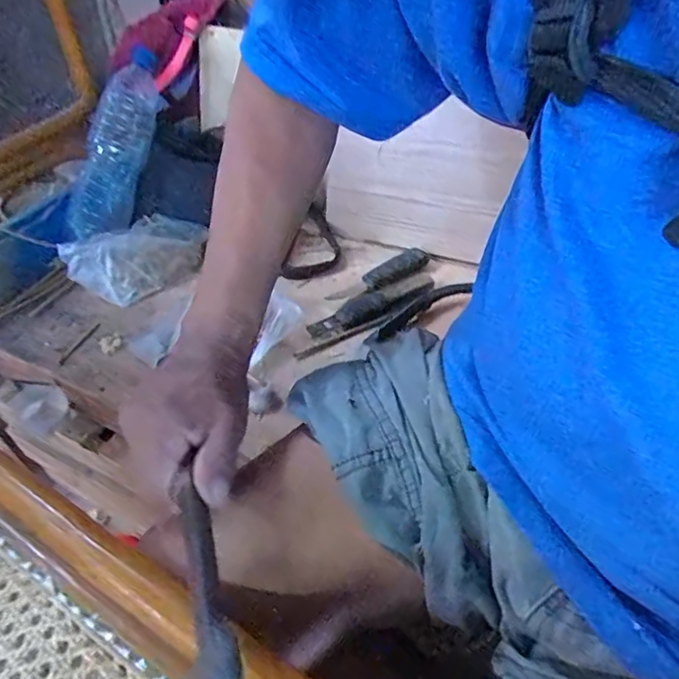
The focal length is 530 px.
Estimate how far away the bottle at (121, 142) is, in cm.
73.2
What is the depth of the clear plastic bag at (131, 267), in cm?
69.0
